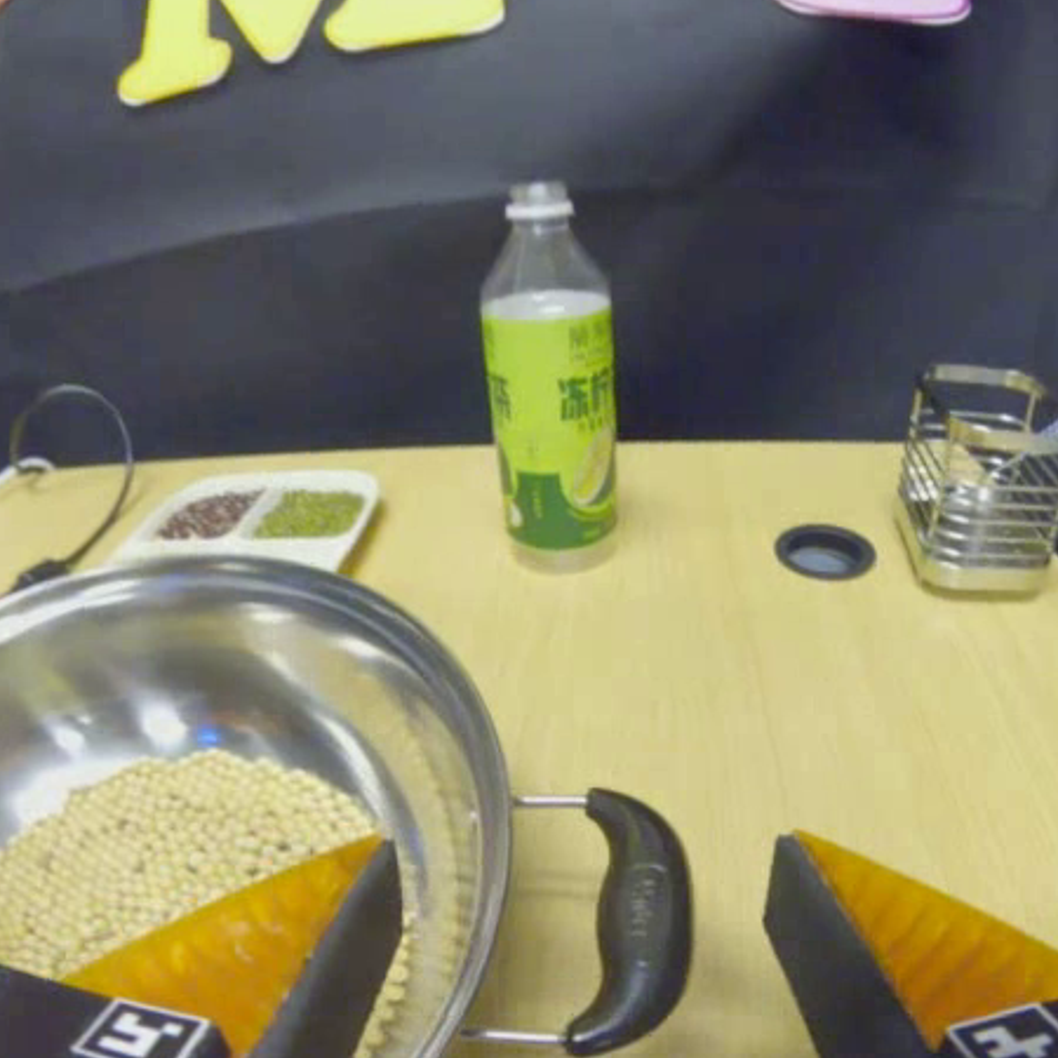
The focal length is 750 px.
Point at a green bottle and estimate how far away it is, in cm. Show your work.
Position in the image: (546, 302)
Edge pixels: (486, 378), (611, 373)
Span in pixels = sqrt((611 - 486)^2 + (378 - 373)^2) = 125 px
Actual span ≈ 5.8 cm
Depth = focal length * actual span / span in pixels = 750 * 5.8 / 125 = 34.8 cm
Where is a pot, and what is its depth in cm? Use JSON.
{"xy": [191, 654], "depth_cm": 27.0}
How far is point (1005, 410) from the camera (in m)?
0.356
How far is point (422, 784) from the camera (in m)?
0.223
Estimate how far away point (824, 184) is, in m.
0.517
